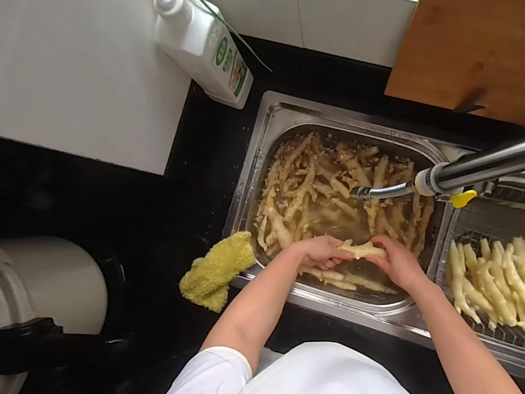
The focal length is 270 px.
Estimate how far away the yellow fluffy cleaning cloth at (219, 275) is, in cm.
53.9
